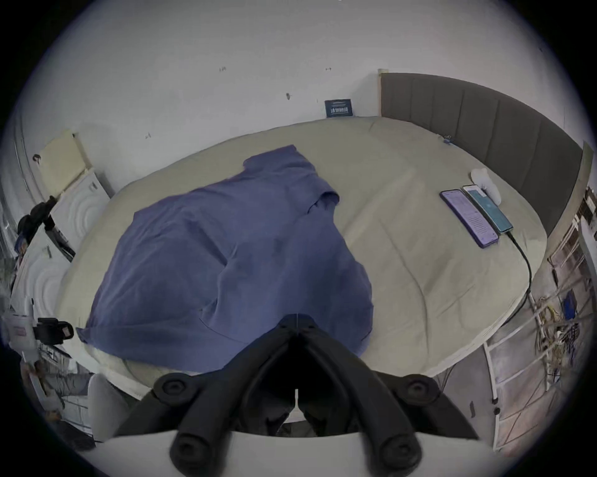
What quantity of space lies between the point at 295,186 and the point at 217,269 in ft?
0.759

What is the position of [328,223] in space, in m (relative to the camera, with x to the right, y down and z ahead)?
(0.049, -0.025, 0.285)

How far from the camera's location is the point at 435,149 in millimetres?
428

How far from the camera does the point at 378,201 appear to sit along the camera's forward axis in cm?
31.6

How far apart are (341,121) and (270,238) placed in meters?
0.863

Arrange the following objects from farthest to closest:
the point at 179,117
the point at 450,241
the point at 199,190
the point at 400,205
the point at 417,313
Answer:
the point at 179,117
the point at 199,190
the point at 400,205
the point at 450,241
the point at 417,313

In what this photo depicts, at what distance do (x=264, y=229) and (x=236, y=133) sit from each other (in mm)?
972

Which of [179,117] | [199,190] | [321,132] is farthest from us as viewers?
[179,117]

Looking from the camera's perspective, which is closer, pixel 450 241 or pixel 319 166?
pixel 450 241

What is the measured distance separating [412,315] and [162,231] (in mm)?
507

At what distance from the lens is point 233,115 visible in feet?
2.804

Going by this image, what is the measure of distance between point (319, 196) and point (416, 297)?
0.786ft

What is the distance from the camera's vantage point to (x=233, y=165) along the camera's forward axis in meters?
0.553

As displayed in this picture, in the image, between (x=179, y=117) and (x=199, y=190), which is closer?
(x=199, y=190)

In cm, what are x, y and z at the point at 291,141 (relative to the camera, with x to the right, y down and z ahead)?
(-3.0, -38.9, 63.7)

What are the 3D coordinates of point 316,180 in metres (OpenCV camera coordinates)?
(0.039, -0.126, 0.364)

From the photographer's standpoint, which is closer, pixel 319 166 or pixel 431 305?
pixel 431 305

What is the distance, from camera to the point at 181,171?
673 mm

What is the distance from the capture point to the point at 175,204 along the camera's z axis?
0.411 meters

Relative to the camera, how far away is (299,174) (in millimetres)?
396

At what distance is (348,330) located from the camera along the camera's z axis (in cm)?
16.9

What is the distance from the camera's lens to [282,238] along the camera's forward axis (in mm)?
265

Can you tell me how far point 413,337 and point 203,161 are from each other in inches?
36.20
